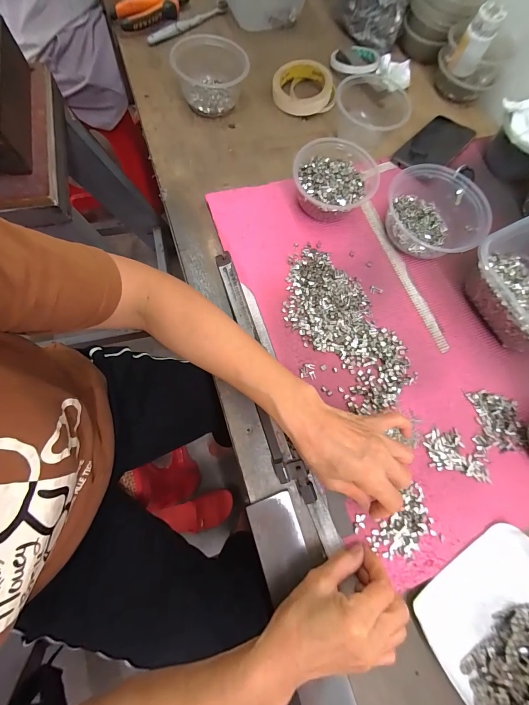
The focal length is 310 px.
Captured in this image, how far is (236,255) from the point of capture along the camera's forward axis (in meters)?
0.41

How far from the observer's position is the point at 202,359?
0.32 metres

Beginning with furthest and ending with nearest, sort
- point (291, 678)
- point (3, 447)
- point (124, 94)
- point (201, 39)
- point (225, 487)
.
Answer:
point (225, 487), point (124, 94), point (201, 39), point (291, 678), point (3, 447)

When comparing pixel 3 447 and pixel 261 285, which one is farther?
pixel 261 285

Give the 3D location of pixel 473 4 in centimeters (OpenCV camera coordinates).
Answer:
(33.1, -55.5, 45.2)

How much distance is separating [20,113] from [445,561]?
0.87 m

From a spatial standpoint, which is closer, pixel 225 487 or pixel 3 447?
pixel 3 447

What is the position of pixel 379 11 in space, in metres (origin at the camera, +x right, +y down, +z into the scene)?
(0.201, -0.606, 0.500)

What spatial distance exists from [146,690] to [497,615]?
346 mm

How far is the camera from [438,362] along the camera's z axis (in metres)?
0.41

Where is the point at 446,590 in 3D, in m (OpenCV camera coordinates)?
(0.187, 0.242, 0.350)

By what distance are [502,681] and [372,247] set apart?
0.48 m

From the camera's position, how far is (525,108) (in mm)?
427

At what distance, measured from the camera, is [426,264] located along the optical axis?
43.6 cm

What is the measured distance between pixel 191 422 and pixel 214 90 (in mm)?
564

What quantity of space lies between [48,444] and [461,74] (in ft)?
2.61

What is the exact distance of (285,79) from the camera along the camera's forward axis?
49.1 centimetres

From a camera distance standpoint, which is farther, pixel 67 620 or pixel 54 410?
pixel 67 620

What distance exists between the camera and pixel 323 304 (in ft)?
1.32

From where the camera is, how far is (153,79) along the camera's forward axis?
47.2 centimetres

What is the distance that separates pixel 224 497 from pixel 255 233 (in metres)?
0.82

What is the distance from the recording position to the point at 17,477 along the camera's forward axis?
256 mm

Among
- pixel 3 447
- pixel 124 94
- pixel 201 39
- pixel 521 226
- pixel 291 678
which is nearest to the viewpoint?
pixel 3 447
